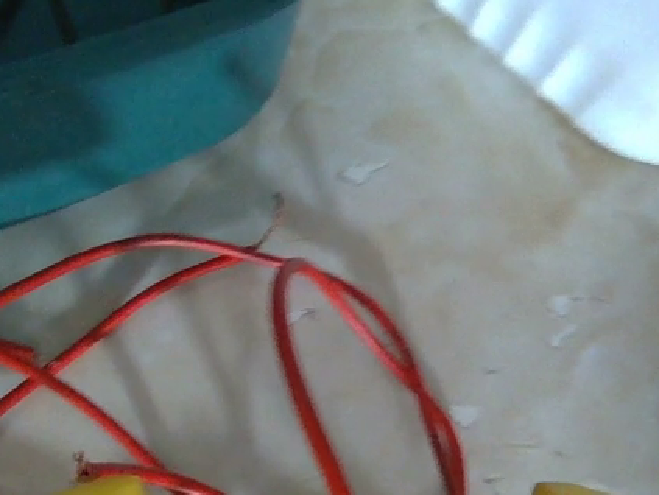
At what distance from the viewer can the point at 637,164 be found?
0.21 metres

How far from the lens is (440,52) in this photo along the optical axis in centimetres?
21.7

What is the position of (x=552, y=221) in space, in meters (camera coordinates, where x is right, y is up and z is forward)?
(0.071, 0.008, 0.195)

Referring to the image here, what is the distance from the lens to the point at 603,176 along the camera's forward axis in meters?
0.21

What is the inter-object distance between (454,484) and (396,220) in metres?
0.08

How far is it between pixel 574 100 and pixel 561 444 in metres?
0.11

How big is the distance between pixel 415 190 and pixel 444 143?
22 mm

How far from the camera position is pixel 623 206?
0.20 m

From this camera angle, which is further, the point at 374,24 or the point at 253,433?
the point at 374,24

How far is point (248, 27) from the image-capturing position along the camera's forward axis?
0.13 metres

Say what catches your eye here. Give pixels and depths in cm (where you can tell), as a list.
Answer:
- red cable [284,361]
- counter [655,315]: 18.7 cm

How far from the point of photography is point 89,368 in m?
0.15

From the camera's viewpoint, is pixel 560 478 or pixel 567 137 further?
pixel 567 137

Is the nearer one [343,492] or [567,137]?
[343,492]

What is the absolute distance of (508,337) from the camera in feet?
0.57

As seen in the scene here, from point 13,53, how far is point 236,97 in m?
0.07

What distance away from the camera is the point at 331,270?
173mm

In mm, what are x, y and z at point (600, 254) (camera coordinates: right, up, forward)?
(86, -2, 193)
